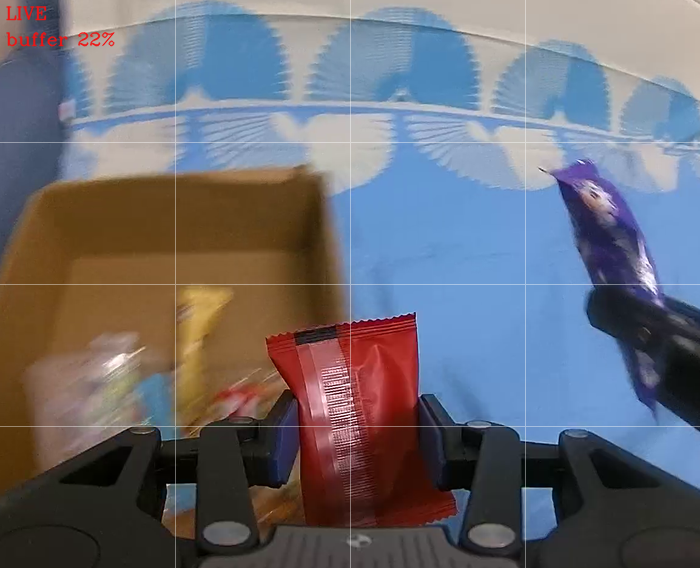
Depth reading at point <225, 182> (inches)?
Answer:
Approximately 15.7 inches.
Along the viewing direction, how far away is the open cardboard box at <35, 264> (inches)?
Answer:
13.9 inches from the camera.
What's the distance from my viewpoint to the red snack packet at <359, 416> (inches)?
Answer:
Around 5.7 inches.
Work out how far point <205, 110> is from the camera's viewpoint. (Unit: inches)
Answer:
Point <205, 110> sits about 23.1 inches away.
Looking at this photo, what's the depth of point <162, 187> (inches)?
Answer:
It's about 15.5 inches away.
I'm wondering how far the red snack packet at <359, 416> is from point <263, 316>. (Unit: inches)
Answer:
I'd say 11.1 inches.
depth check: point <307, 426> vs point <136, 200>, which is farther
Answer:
I think point <136, 200>.
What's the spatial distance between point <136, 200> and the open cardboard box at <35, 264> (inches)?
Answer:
Approximately 4.7 inches.
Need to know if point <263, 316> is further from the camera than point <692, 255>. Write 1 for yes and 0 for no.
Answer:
0
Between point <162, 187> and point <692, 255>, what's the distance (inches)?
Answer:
They're about 29.1 inches apart.
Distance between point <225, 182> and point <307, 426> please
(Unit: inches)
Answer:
It's about 12.1 inches.
